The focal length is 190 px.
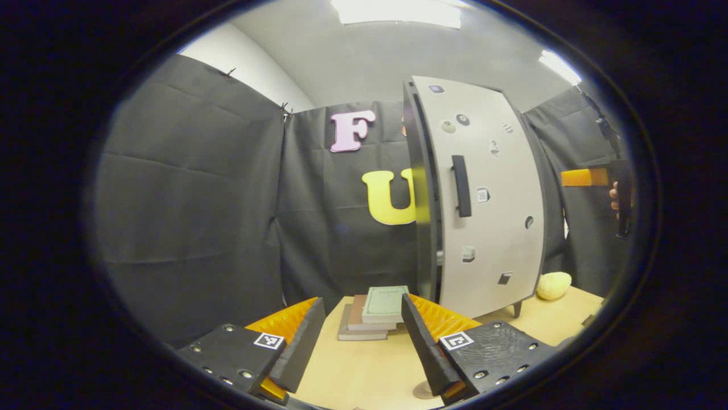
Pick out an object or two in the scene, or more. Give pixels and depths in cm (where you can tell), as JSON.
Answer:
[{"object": "pale wood table", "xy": [364, 370]}, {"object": "cabinet", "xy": [484, 200], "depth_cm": 38.4}, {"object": "dark vertical handle", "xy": [461, 185], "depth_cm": 37.5}]

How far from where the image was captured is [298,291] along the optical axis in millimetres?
962

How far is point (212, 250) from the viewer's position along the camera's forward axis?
0.55 m

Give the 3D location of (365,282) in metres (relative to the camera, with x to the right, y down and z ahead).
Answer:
(0.020, 0.475, 0.926)

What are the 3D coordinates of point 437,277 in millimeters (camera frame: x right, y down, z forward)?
(201, 214, 423)

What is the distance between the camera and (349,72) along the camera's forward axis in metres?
1.82

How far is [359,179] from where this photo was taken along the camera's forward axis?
0.99m

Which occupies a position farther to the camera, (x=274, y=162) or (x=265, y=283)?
(x=274, y=162)

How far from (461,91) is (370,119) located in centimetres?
73.7

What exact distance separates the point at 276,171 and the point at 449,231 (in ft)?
3.46

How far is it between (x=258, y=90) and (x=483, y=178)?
1.89 m

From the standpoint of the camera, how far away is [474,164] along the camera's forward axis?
1.301 ft

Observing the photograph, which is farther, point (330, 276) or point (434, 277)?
point (330, 276)

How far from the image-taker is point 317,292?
95.8cm

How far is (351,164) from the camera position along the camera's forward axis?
1018mm

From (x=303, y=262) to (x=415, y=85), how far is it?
1099 mm

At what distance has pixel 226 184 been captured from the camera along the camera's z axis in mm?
670
